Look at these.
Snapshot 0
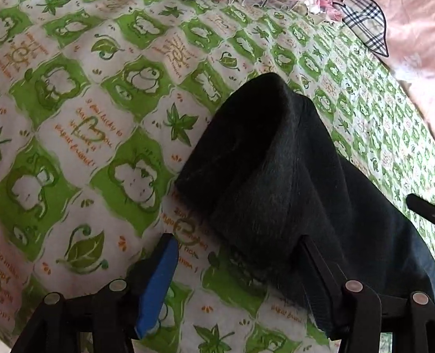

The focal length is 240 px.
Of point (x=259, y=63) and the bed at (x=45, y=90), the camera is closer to the bed at (x=45, y=90).
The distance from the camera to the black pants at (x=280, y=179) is 12.5 cm.
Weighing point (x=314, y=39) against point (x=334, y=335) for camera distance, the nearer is point (x=334, y=335).
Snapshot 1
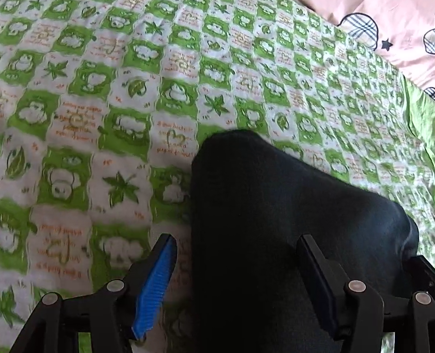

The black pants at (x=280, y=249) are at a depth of 11.8 cm.
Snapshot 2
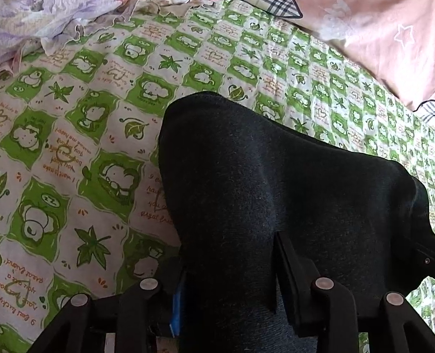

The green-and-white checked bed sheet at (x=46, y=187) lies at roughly 13.1 cm from the camera.
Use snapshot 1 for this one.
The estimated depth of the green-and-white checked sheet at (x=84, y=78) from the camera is 17.7 cm.
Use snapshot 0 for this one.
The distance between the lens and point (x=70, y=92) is 11.4 cm.
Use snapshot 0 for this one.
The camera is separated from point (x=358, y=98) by 33.6 cm.
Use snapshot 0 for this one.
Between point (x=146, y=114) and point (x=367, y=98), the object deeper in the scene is point (x=367, y=98).
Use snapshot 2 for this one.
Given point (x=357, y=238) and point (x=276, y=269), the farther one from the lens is point (x=357, y=238).
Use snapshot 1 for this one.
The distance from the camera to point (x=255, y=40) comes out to 31.9 cm.
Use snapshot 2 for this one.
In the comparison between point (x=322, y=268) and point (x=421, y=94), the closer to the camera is point (x=322, y=268).
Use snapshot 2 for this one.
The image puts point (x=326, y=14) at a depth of 33.9 cm.
